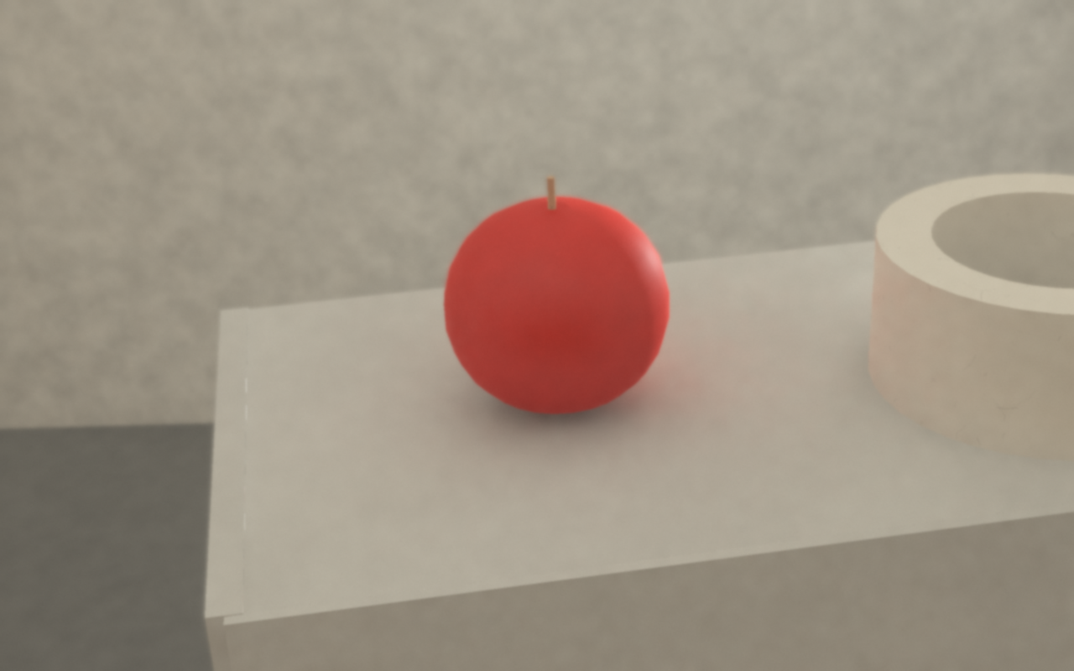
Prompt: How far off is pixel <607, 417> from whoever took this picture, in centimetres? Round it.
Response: 49

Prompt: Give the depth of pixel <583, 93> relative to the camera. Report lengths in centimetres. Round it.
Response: 289

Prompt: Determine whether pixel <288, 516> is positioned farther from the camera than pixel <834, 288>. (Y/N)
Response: N

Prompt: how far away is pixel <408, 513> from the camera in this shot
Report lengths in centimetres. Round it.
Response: 45

